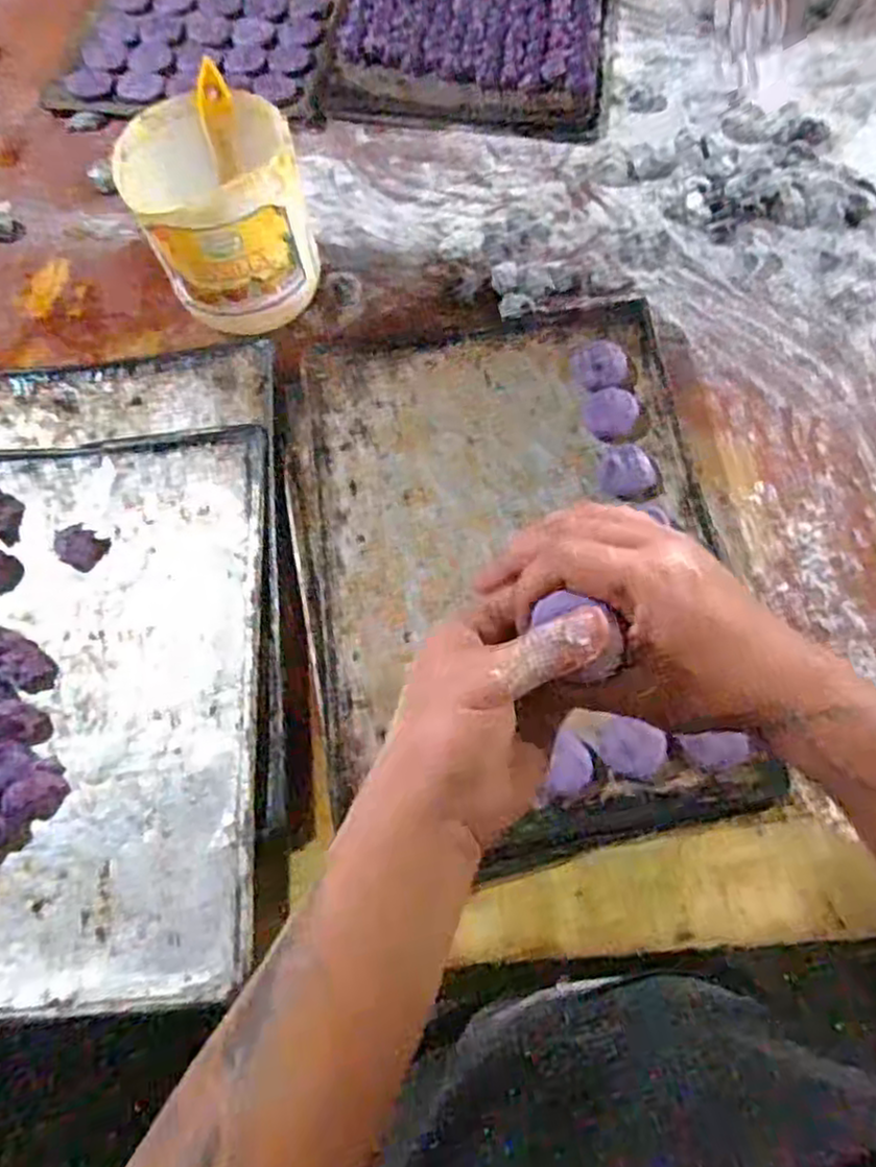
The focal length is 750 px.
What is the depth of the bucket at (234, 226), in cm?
69.9
